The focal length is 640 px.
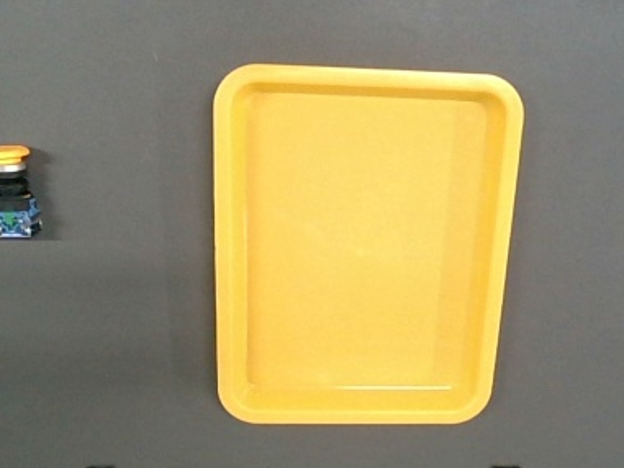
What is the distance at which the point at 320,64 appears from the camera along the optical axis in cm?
55.9

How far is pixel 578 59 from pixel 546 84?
0.035 meters

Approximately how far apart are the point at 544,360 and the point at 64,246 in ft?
1.579

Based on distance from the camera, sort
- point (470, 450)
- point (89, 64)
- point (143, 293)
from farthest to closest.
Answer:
point (470, 450), point (143, 293), point (89, 64)

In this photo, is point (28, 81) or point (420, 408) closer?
point (28, 81)

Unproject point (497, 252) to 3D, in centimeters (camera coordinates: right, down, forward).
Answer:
(17.0, 1.8, 57.7)

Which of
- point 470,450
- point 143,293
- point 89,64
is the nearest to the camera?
point 89,64

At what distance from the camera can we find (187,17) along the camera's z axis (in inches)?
21.60

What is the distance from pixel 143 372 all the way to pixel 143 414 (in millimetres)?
47

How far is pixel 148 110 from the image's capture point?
0.567m

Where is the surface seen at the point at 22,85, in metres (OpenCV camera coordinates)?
(-0.250, -0.127, 0.560)

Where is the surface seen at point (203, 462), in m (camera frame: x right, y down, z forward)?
(-0.112, 0.237, 0.648)

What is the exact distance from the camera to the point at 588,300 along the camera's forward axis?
615 millimetres

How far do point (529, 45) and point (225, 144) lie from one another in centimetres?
28.0

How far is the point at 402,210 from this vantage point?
1.930 feet

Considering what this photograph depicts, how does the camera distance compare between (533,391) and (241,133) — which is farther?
(533,391)

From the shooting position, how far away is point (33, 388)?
62.5 cm

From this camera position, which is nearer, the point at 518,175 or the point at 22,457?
the point at 518,175

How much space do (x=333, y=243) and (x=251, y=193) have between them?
88 millimetres

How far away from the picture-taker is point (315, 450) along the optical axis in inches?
25.53

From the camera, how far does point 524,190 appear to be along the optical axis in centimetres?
58.8

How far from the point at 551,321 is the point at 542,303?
0.87 inches

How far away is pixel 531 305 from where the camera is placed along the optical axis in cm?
61.5
